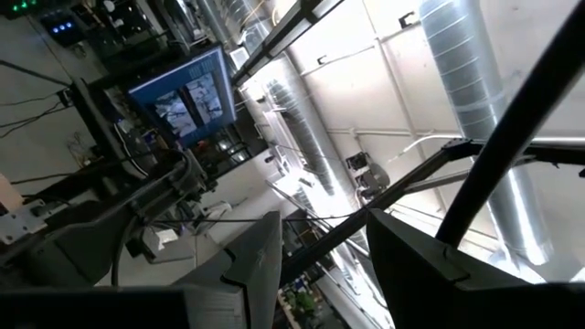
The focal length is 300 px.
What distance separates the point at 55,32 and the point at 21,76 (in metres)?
1.91

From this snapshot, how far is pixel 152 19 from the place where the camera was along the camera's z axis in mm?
5011

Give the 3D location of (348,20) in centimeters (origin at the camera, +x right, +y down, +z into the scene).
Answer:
(55.3, -151.0, 302.5)

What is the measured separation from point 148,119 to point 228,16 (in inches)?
160.28

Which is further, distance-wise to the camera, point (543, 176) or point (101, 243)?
point (543, 176)

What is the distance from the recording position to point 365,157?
415.7cm

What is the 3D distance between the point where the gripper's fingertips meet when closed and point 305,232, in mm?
5620

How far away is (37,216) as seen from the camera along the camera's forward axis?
63.6cm

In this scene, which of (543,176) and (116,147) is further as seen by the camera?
(543,176)

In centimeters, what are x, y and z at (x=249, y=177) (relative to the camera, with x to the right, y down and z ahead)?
(-86.3, 19.3, 559.7)

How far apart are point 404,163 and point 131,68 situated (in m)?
3.05

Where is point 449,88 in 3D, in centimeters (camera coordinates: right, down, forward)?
(95.1, -48.9, 181.2)

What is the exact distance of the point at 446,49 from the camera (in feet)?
5.50

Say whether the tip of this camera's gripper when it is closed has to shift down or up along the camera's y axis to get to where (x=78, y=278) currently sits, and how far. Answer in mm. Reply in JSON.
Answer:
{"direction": "down", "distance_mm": 86}

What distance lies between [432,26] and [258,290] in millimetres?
1951

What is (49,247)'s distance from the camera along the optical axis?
0.865 feet

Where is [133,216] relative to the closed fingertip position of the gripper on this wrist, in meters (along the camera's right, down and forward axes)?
(-0.201, 0.039, 0.240)

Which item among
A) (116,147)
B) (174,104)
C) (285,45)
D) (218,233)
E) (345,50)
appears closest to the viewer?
(116,147)

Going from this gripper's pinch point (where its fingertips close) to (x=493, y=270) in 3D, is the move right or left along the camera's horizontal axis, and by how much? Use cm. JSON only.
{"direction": "right", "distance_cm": 3.2}

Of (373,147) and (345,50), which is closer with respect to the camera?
(345,50)

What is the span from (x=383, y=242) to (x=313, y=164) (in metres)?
4.93

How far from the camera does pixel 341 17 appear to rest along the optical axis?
10.136 feet

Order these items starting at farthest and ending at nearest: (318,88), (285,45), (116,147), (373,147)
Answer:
(318,88)
(373,147)
(285,45)
(116,147)

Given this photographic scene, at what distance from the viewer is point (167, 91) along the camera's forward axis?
123.5 cm

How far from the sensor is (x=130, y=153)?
1113mm

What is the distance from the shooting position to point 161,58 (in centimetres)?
121.9

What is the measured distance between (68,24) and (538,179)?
20.494 ft
